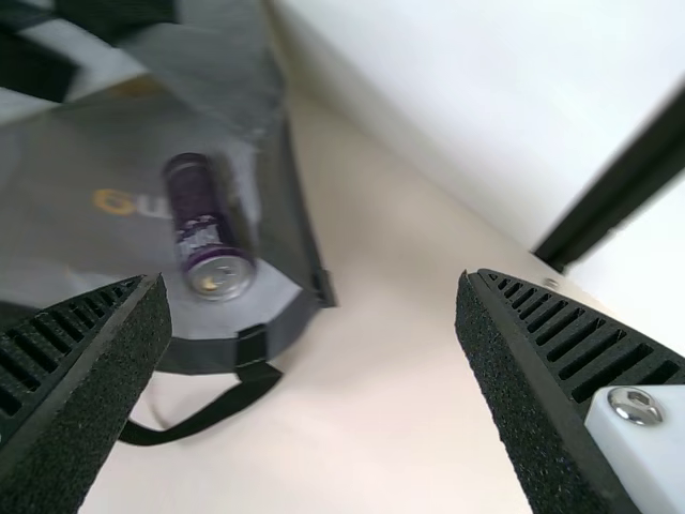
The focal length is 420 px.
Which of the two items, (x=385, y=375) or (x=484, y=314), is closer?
(x=484, y=314)

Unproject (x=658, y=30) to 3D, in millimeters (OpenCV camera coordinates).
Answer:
(189, -135, 249)

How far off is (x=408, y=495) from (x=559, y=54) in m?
0.36

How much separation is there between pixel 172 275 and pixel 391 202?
0.24 meters

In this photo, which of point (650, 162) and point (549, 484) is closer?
point (549, 484)

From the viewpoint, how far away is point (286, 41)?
0.52 metres

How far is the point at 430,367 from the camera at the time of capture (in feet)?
1.29

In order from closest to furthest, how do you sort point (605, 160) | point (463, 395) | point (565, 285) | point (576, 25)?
point (576, 25) < point (605, 160) < point (463, 395) < point (565, 285)

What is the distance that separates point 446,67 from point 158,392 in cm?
39.0

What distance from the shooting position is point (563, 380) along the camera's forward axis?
7.2 cm

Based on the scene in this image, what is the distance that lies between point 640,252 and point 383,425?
0.27 m

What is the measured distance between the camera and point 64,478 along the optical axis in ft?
0.22

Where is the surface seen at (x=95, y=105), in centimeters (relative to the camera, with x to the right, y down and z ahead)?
(-29.7, -18.1, 50.0)

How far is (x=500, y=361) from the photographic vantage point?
0.282 ft

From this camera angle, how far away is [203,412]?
1.214 feet

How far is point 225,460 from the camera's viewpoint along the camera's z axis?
0.35 meters

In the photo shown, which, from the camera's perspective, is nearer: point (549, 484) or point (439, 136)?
point (549, 484)

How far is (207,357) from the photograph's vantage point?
12.96 inches

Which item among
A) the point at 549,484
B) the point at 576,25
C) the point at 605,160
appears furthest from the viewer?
the point at 605,160

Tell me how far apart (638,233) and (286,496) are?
364 millimetres

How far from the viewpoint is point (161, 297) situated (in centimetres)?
11.1

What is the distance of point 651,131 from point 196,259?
0.34m

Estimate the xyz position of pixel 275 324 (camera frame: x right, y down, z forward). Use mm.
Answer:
(-53, 53, 327)
